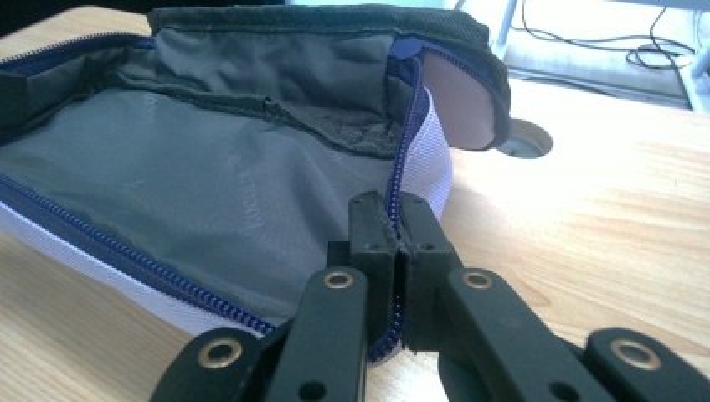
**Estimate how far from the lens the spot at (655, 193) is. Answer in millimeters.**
232

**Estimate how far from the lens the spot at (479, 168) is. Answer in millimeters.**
251

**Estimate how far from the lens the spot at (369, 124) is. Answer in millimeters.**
174

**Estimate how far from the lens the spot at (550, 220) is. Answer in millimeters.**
219

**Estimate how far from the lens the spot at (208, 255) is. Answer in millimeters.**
118

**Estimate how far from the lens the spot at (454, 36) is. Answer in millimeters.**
155

